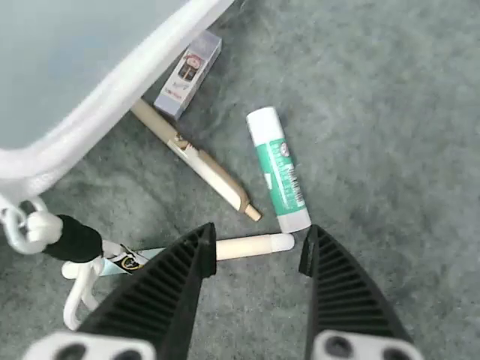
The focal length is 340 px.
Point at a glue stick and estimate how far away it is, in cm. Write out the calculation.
Position in the image: (279, 169)
Edge pixels: (259, 109), (298, 230)
Size in pixels = sqrt((298 - 259)^2 + (230 - 109)^2) = 127 px
Actual size: about 8.2 cm
Depth = focal length * actual size / size in pixels = 340 * 8.2 / 127 = 22.0 cm
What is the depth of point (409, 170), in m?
0.24
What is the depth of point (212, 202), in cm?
22.7
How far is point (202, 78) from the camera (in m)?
0.23
